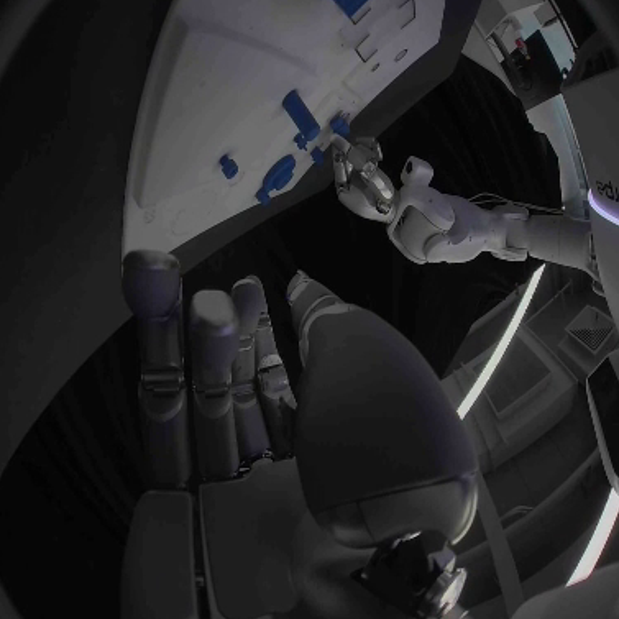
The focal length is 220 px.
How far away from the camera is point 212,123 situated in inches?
4.90

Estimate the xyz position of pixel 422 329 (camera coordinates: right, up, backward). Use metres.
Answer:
(0.670, -0.088, -1.207)

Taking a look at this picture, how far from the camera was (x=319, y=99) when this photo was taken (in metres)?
0.224

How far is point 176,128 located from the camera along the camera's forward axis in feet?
0.336

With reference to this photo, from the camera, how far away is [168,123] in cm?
9.5

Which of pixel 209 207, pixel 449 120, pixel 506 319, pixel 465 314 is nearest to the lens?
pixel 209 207

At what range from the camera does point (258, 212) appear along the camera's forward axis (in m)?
0.470

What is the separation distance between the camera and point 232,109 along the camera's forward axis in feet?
0.416

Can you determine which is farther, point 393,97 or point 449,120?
point 449,120

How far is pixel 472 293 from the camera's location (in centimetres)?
115.5

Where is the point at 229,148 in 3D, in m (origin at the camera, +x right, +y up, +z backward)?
(-0.068, 0.110, -0.164)

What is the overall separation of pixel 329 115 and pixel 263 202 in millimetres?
152

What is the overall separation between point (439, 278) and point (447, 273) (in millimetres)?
59

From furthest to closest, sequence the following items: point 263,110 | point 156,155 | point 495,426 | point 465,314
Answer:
point 495,426 > point 465,314 > point 263,110 > point 156,155

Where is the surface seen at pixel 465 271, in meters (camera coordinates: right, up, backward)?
(0.916, 0.190, -1.109)

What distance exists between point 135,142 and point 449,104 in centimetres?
140.5

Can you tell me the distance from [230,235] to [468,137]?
1.325 meters

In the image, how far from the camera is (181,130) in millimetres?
107

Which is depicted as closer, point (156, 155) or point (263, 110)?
point (156, 155)

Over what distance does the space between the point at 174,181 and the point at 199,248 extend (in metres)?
0.225

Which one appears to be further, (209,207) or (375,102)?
(375,102)

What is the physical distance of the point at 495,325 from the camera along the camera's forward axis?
2.278 meters

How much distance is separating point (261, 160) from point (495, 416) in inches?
108.67
